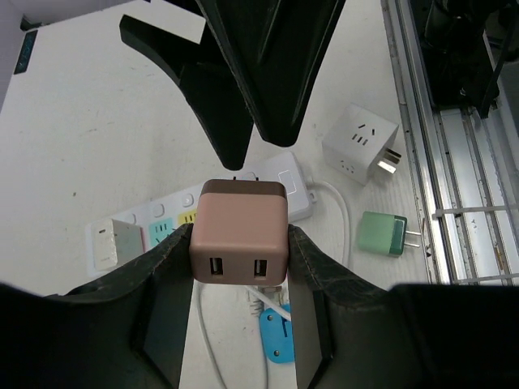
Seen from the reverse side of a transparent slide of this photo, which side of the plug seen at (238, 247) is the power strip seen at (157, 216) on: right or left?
Right

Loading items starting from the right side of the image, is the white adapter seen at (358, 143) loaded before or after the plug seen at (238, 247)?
Before

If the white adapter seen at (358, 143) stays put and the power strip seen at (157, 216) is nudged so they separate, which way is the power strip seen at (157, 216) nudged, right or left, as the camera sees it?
Left

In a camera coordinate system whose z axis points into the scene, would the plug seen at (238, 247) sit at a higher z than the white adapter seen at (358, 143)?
No

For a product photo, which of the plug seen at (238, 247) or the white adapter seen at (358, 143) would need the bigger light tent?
The white adapter

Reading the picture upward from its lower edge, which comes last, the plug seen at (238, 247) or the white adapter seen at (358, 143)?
The white adapter

